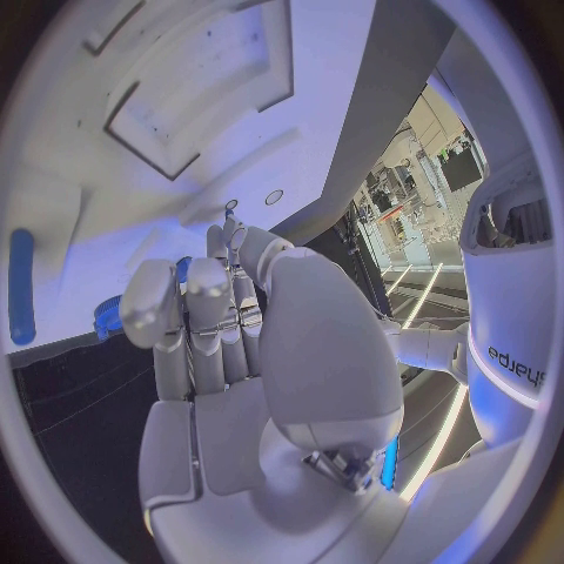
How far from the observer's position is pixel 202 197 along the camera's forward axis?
0.109 m

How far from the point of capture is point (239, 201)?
0.140 m

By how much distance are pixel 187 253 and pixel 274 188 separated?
0.112 metres

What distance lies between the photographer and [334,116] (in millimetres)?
103

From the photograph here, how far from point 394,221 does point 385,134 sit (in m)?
3.166

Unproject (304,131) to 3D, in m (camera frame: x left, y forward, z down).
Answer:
(-0.023, 0.105, -0.097)

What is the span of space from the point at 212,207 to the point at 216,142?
0.183 feet

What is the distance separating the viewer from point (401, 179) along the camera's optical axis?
2095mm

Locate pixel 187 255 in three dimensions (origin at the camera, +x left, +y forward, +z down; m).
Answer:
(0.102, 0.165, -0.024)

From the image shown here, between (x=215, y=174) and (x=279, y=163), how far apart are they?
0.192ft

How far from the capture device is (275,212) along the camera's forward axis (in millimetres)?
214

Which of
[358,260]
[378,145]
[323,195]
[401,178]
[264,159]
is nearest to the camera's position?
[264,159]

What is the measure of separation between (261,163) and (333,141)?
0.085m

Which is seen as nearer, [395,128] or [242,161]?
[242,161]

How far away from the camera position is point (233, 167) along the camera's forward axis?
100mm

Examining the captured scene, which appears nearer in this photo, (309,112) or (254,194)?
(309,112)

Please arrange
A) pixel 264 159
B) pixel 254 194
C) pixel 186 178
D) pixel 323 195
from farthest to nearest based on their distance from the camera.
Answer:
pixel 323 195
pixel 254 194
pixel 264 159
pixel 186 178

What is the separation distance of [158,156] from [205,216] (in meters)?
0.083

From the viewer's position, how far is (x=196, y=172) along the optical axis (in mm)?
85

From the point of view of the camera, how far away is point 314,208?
30.4 cm

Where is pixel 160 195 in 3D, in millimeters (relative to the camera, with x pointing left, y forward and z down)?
(76, 81, -45)

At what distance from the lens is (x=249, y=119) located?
0.239 feet

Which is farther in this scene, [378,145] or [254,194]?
[378,145]
